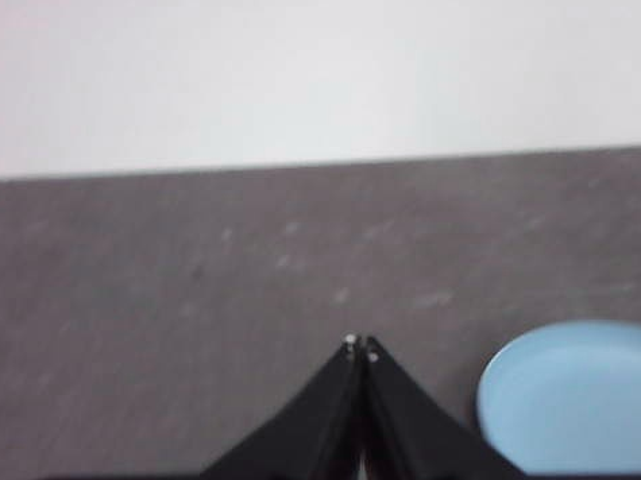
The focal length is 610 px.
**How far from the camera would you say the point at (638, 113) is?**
33.7 inches.

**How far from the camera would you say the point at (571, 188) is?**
28.8 inches.

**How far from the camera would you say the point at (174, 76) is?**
29.0 inches.

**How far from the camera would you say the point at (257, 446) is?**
3.4 inches.

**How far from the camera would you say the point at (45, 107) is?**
28.7 inches.

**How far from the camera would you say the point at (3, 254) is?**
23.1 inches.

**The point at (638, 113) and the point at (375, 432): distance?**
35.6 inches.

